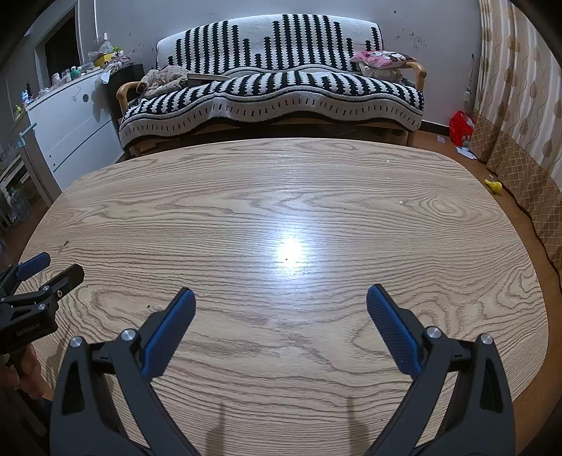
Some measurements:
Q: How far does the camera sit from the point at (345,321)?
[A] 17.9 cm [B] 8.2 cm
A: A
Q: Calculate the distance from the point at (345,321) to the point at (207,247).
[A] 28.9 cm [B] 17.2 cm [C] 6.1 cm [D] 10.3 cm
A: B
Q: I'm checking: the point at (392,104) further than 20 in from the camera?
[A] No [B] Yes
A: B
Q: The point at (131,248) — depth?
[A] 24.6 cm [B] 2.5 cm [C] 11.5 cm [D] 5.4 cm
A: A
